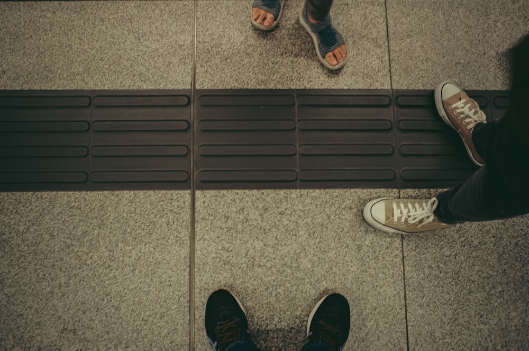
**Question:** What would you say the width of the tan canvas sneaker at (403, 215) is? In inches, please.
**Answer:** About 3.9 inches

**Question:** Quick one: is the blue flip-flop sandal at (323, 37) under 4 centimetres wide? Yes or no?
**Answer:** No

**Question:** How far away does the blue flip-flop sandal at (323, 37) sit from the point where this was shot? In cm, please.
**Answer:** About 112.9 centimetres

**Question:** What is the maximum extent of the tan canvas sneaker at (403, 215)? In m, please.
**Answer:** About 0.251 metres

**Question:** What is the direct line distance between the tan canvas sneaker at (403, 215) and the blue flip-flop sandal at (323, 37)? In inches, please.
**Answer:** About 22.4 inches

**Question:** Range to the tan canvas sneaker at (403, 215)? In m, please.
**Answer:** About 1.065 metres

